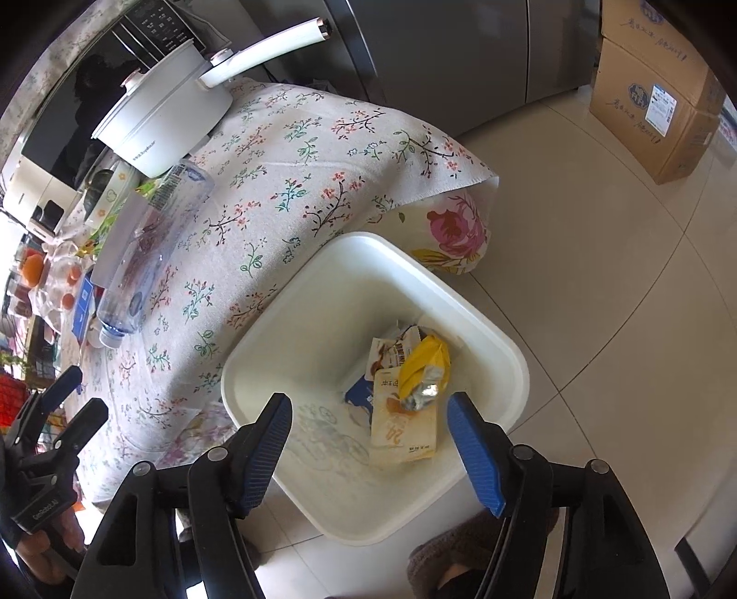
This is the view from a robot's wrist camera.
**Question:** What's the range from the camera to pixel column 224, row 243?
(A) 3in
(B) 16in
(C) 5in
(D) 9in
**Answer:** D

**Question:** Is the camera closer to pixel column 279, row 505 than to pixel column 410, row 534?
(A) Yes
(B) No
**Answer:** B

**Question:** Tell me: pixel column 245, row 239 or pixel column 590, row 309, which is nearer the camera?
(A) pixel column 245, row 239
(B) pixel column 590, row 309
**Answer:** A

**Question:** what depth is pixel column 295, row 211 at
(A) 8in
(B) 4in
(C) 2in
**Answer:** A

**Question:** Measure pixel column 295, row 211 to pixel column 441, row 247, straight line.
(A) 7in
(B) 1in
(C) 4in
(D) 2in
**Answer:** A

